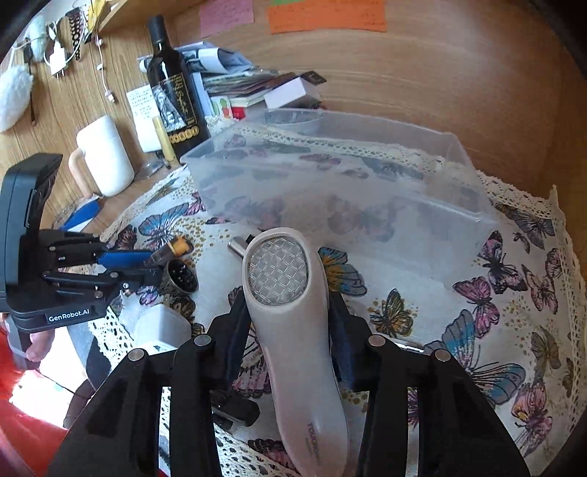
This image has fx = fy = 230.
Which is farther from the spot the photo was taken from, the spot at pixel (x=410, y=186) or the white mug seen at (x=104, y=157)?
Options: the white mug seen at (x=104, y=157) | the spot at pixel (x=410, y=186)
the white mug seen at (x=104, y=157)
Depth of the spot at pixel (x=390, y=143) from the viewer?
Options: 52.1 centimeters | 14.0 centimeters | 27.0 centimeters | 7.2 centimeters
27.0 centimeters
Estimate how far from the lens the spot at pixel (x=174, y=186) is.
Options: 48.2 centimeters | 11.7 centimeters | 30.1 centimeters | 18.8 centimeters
30.1 centimeters
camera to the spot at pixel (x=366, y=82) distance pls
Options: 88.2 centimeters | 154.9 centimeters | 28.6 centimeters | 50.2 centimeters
28.6 centimeters
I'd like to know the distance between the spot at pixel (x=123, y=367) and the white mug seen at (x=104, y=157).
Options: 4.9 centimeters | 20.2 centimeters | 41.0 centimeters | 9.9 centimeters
41.0 centimeters
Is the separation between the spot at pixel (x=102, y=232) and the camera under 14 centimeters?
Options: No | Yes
No
